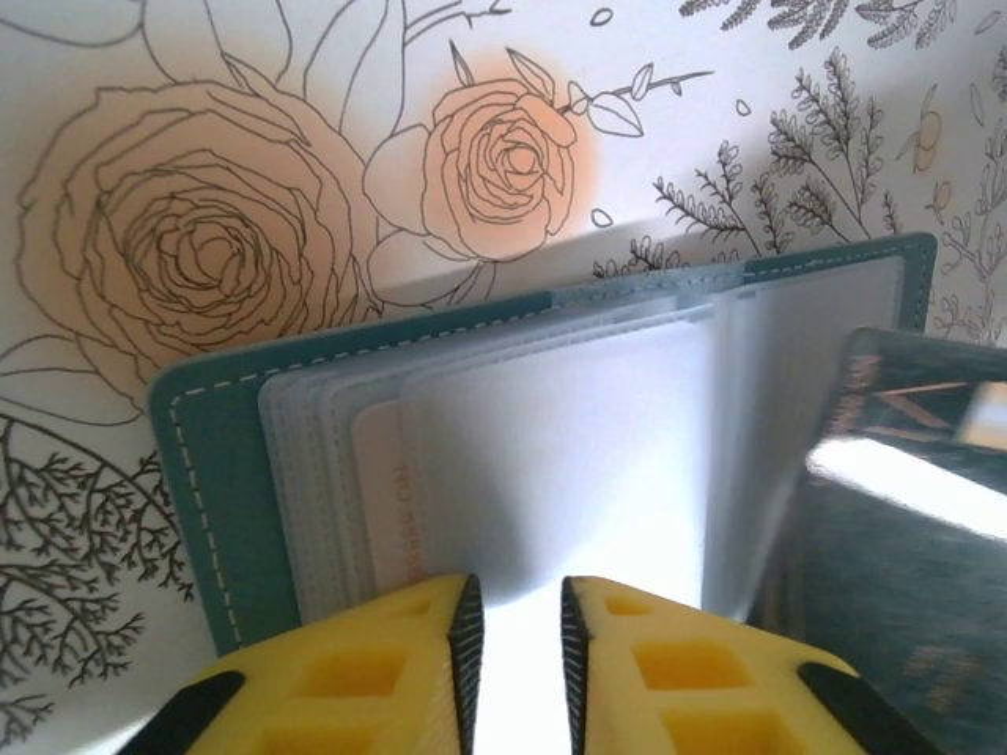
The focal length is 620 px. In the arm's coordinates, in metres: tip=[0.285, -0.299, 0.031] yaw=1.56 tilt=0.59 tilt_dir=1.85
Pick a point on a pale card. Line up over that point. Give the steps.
Pale card: pixel (394, 504)
Where the gripper would land: (503, 585)
Offset right in the image ≈ -0.016 m
Offset up in the image ≈ 0.019 m
Image right, in the arm's axes = (cos(yaw), sin(yaw)) = (cos(1.56), sin(1.56)) = (0.011, 1.000)
Image up, in the arm's axes = (-sin(yaw), cos(yaw)) = (-1.000, 0.011)
Move = offset right · image right + offset up · image up = -0.016 · (0.011, 1.000) + 0.019 · (-1.000, 0.011) = (-0.019, -0.016) m
New position = tip + move = (0.285, -0.299) + (-0.019, -0.016) = (0.266, -0.315) m
Distance to move = √((-0.019)² + (-0.016)²) = 0.025 m
Lined up already (within 0.02 m)? 0.025 ≥ 0.02, so no
